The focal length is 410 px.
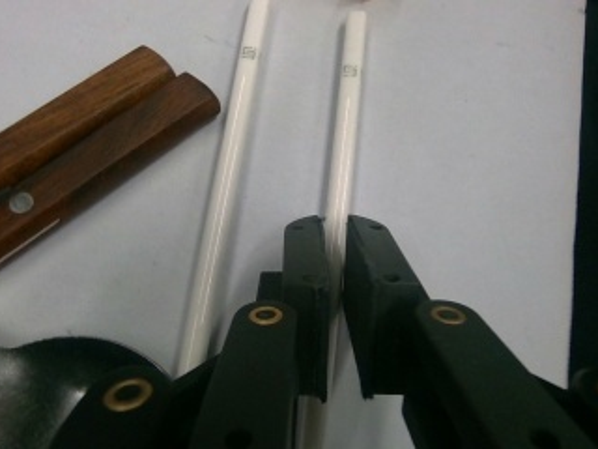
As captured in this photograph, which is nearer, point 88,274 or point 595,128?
point 88,274

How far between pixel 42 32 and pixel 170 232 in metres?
0.09

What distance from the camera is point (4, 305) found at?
99mm

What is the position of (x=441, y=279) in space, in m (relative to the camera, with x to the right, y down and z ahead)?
(0.039, 0.015, 0.111)

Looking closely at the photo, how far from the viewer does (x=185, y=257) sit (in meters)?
0.11

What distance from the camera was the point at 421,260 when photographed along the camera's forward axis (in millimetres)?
113

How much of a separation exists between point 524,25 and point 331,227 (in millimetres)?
125

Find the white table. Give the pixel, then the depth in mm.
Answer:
(477,141), 132 mm

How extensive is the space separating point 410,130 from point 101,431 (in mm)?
117

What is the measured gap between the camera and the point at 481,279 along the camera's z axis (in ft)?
0.37

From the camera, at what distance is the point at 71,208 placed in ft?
0.35

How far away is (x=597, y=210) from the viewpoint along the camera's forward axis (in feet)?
0.65

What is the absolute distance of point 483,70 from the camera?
14.6cm

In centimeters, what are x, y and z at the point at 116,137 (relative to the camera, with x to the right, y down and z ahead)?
(-5.1, -2.4, 11.3)

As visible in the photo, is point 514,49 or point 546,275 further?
point 514,49

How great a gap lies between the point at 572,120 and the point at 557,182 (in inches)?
1.10

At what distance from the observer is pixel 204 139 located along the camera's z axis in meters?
0.12
